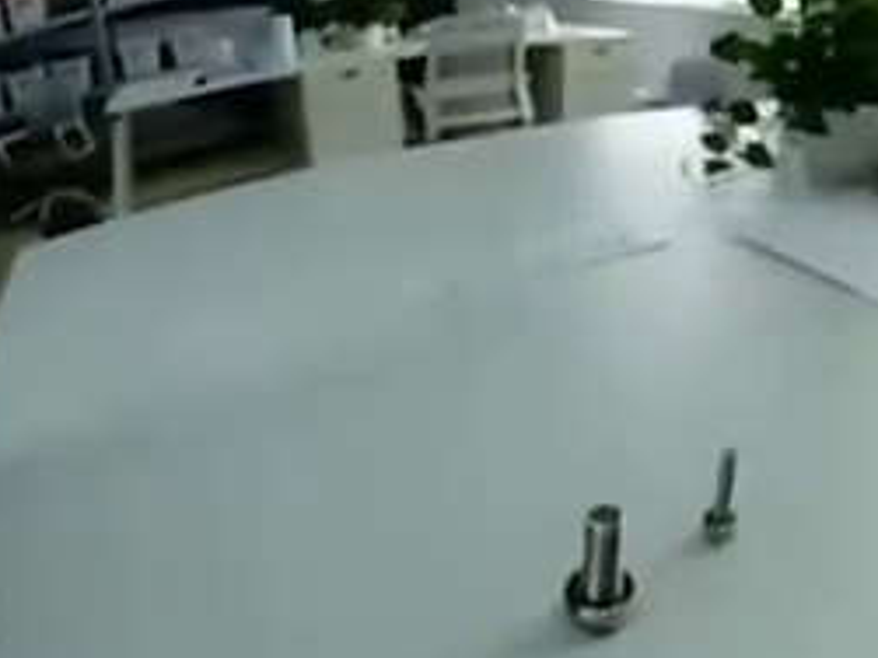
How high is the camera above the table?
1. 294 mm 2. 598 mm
1
